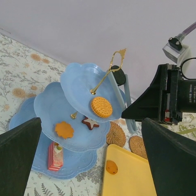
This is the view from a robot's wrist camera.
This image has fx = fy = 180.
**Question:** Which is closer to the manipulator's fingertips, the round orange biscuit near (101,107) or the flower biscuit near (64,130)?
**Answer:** round orange biscuit

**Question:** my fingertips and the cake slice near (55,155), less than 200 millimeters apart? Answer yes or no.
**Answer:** No.

